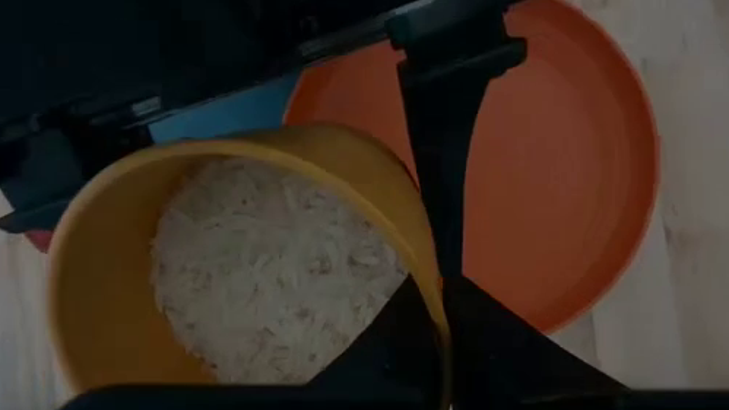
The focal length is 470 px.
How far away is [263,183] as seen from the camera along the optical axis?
0.376 ft

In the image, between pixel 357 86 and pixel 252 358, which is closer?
pixel 252 358

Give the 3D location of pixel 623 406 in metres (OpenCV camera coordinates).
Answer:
(0.020, 0.016, 0.035)

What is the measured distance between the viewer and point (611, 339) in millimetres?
260

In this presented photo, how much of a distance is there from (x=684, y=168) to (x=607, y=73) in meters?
0.08

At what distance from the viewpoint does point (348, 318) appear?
0.379 feet

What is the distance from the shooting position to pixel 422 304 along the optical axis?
87 mm

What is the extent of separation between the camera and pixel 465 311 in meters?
0.08

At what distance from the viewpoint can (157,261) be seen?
123mm

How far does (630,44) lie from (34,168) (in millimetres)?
293

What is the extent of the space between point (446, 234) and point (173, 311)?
7.6 centimetres

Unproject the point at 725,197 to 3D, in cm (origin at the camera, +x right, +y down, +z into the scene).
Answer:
(20.6, -0.4, 25.4)

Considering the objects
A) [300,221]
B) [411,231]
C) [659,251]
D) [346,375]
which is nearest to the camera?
[346,375]

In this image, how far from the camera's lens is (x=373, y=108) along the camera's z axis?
0.28 metres

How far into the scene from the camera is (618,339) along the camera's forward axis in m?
0.26

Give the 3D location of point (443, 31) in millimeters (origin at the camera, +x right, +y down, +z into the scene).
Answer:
(18, -40, 109)

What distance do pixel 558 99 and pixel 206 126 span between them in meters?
0.21

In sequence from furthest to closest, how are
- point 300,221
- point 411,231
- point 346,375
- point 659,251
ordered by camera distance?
1. point 659,251
2. point 300,221
3. point 411,231
4. point 346,375

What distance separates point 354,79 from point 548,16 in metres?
0.11

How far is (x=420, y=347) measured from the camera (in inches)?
2.74

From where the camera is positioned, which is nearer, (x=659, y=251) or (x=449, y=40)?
(x=449, y=40)

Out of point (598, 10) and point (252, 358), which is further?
point (598, 10)
